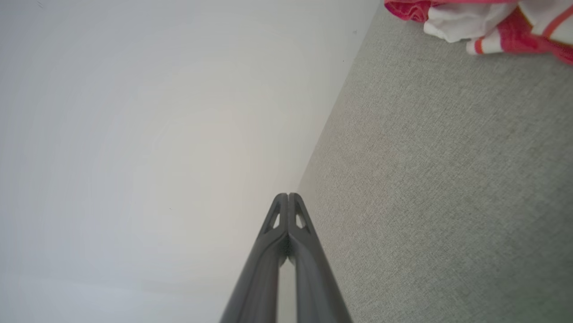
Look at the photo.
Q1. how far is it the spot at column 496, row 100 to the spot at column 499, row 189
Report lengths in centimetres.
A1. 5.4 centimetres

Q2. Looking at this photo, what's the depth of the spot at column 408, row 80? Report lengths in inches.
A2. 8.1 inches

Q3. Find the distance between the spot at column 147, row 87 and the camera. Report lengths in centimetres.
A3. 52.8 centimetres

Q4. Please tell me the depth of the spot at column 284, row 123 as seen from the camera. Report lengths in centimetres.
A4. 64.2 centimetres

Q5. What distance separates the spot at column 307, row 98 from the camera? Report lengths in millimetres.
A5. 610 millimetres

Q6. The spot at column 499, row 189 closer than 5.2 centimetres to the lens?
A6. no

